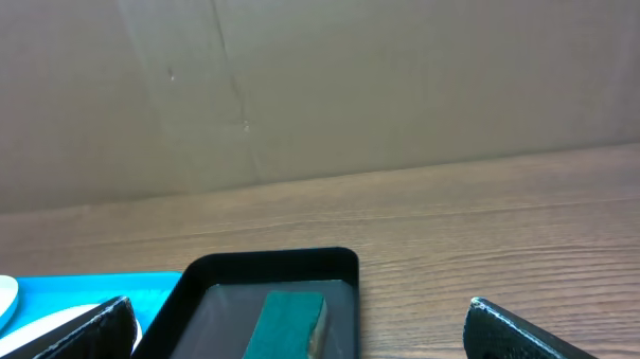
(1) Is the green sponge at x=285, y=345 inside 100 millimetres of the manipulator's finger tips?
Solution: No.
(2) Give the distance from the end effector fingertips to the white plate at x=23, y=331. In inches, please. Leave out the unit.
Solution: 15.4
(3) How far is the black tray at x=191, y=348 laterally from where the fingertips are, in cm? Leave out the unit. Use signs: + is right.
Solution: -10.1
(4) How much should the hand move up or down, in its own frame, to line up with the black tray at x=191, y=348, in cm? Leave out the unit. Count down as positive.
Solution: 19.9
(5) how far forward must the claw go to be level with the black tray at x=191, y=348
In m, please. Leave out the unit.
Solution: 0.158
